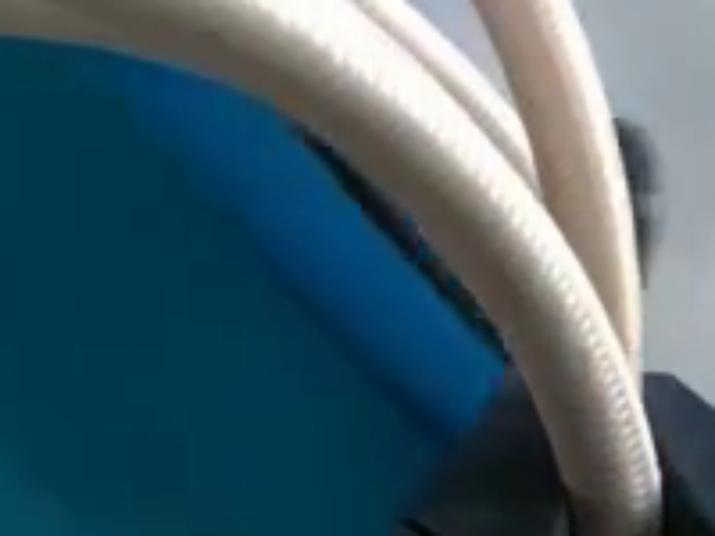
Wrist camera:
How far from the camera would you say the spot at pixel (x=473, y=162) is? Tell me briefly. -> Roughly 7.6 cm from the viewpoint.
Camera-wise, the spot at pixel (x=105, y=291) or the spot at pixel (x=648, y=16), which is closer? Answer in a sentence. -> The spot at pixel (x=105, y=291) sits closer.
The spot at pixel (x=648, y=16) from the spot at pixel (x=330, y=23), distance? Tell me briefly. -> Looks like 140.1 cm.
